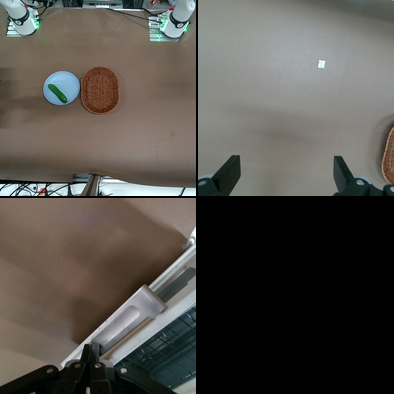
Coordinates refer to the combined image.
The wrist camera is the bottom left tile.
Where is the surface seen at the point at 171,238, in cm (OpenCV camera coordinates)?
(12.4, -9.7, 26.0)

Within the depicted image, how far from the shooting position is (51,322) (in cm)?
34.5

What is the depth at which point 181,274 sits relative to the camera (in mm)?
245

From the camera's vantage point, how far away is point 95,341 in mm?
177

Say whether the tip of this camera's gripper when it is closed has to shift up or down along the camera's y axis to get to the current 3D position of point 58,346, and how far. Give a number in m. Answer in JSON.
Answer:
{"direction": "down", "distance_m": 0.072}

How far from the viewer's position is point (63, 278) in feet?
0.946

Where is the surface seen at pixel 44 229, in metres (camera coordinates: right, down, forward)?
(-0.081, -0.101, 0.240)

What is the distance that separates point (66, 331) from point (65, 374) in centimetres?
27.2

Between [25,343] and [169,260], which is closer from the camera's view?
[169,260]

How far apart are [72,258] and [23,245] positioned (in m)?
0.077

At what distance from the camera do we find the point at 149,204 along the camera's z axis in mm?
229

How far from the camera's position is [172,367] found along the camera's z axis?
0.842 feet

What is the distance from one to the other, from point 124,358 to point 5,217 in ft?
0.896

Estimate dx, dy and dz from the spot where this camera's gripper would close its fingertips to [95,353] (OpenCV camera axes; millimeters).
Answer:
(2, -6, -25)

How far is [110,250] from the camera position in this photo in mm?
265

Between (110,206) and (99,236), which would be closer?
(110,206)

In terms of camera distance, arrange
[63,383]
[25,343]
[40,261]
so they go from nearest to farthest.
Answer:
1. [63,383]
2. [40,261]
3. [25,343]

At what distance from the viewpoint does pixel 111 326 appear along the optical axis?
0.167 metres

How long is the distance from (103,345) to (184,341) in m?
0.143

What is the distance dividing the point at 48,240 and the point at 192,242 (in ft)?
0.794

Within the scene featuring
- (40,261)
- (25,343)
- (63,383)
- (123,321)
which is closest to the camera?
(63,383)

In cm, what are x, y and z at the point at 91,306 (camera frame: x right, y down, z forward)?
(-1.3, 2.2, 32.9)

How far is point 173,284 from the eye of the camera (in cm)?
25.5

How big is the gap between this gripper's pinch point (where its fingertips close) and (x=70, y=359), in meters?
0.098

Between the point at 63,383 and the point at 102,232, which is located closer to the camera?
the point at 63,383

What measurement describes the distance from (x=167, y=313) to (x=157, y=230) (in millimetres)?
168

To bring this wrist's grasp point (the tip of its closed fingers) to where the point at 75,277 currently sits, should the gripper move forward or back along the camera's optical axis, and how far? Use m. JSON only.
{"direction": "forward", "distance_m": 0.134}
